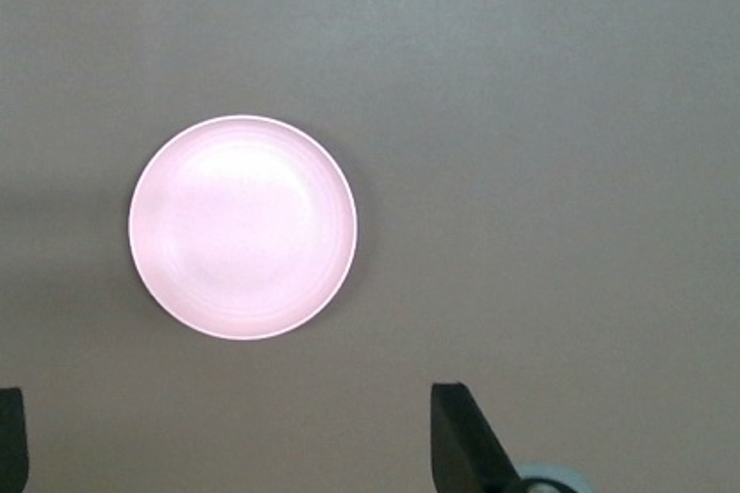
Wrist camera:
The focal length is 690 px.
How far should I advance the hand so its fingertips are level with the pink plate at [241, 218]? Roughly is fine. 0.44 m.
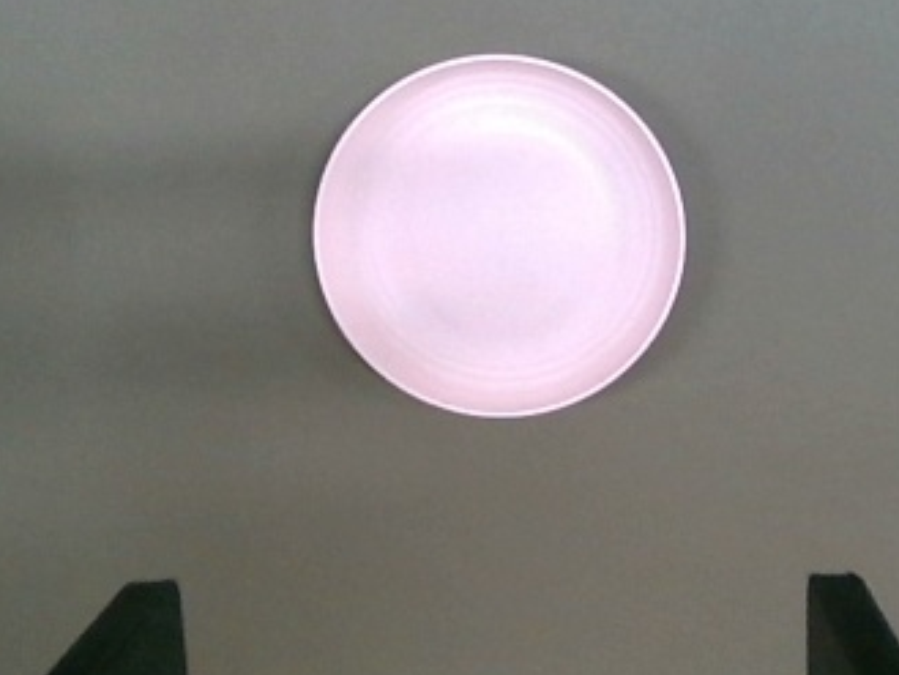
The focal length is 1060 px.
How far should I advance the hand so its fingertips are level with the pink plate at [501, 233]? Roughly is fine. 0.41 m.
